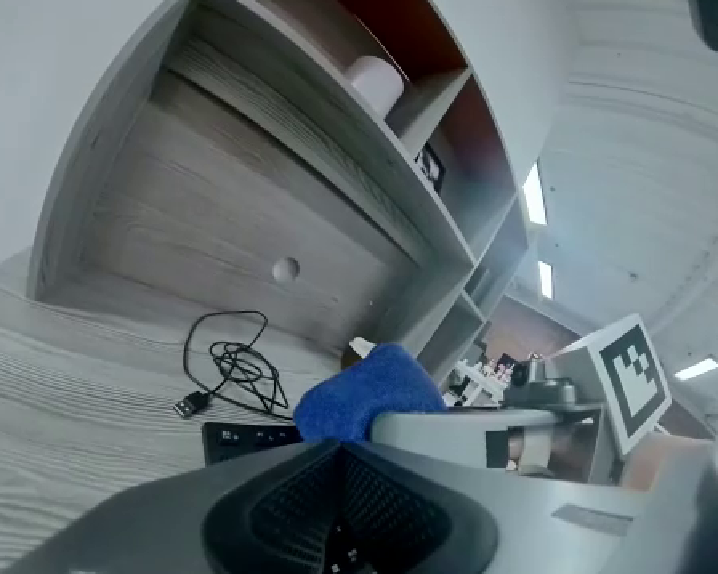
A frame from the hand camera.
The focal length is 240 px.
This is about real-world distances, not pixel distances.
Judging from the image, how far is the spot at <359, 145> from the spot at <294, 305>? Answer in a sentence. The vector from the spot at <359, 145> to the spot at <294, 305> has a length of 0.302 meters.
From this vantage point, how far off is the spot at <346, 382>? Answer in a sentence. The spot at <346, 382> has a depth from the camera of 0.153 meters.
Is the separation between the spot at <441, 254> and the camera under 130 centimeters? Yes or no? yes
